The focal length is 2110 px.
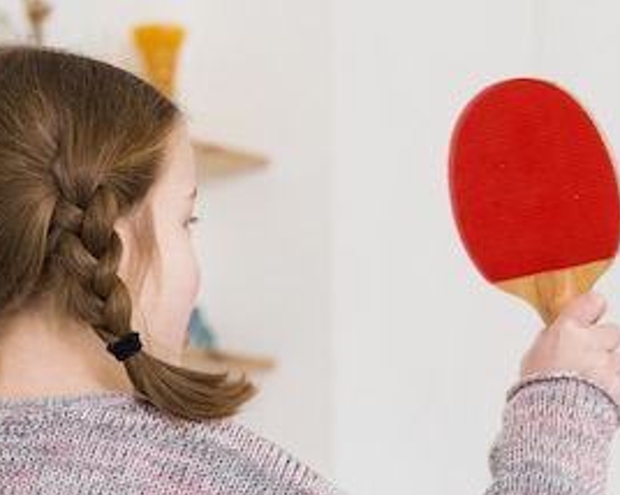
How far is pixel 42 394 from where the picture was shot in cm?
144

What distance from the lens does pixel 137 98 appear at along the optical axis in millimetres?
1471

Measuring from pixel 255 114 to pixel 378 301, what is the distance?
527 millimetres

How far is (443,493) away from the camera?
4.85 m

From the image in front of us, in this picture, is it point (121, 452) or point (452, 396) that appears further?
point (452, 396)

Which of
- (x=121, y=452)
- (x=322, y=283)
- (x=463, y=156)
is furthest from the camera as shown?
(x=322, y=283)

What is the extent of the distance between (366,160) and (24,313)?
3.37 metres

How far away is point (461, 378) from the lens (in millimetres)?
4920

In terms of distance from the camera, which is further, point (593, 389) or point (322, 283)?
point (322, 283)

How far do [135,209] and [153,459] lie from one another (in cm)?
19

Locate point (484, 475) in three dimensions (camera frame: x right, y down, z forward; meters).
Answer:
(0.41, 0.54, 4.98)

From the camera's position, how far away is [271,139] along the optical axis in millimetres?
4847

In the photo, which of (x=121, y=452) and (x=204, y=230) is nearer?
(x=121, y=452)

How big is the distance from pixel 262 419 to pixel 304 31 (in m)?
0.89

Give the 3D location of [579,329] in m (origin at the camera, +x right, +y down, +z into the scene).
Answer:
(0.19, 0.06, 1.50)

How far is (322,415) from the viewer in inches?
183

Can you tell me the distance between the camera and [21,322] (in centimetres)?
145

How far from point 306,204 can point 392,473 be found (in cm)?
64

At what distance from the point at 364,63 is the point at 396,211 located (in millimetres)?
346

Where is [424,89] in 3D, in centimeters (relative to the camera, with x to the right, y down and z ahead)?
(27, -37, 495)

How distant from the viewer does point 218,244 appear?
491cm

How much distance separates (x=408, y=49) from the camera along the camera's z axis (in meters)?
4.94

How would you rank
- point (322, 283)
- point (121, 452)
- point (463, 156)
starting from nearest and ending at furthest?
point (121, 452) → point (463, 156) → point (322, 283)
